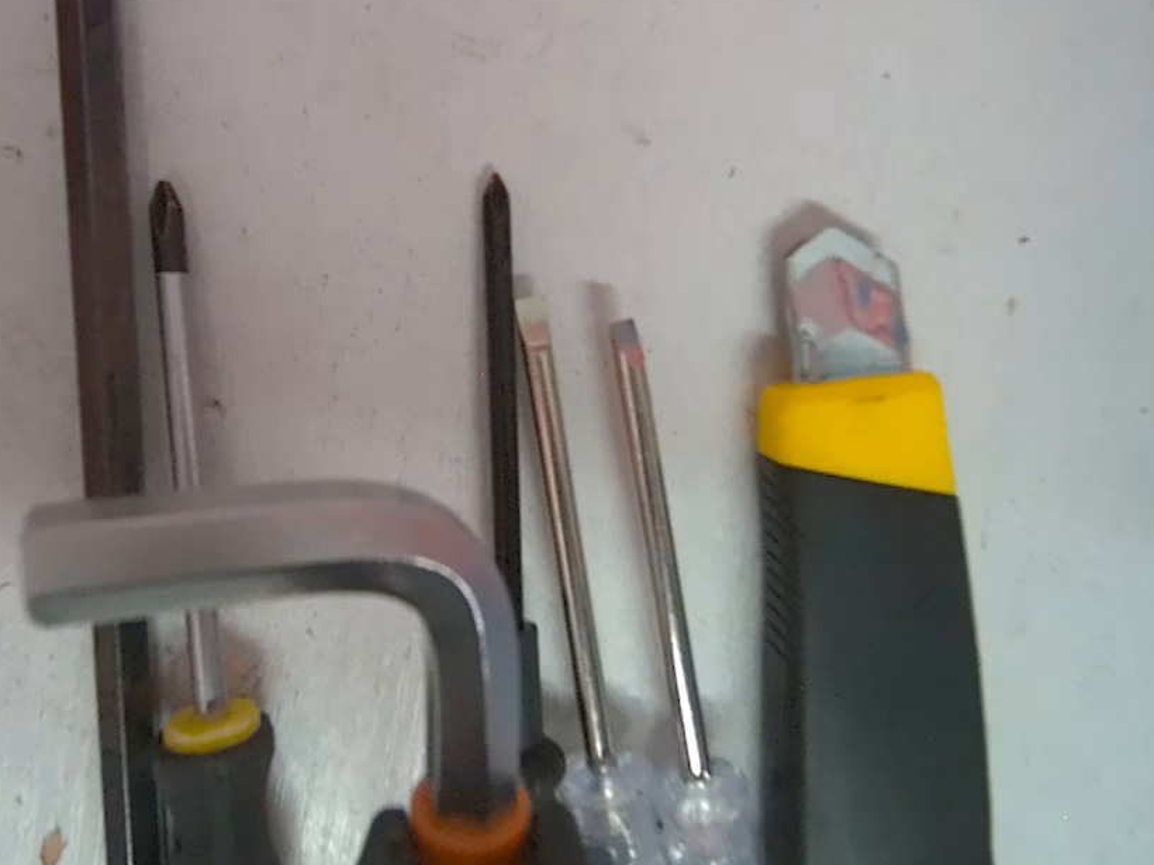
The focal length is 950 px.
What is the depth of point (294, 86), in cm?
14.5
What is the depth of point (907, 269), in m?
0.161
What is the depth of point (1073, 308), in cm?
16.5
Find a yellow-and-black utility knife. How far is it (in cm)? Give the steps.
Pixel: (877, 816)
Edges: (764, 730), (980, 704)
Apparent span = √((980 - 764)² + (730 - 704)²) = 218 px
Real span ≈ 3.6 cm
Distance from the camera = focal length · real span / apparent span = 950 · 3.6 / 218 = 15.7 cm
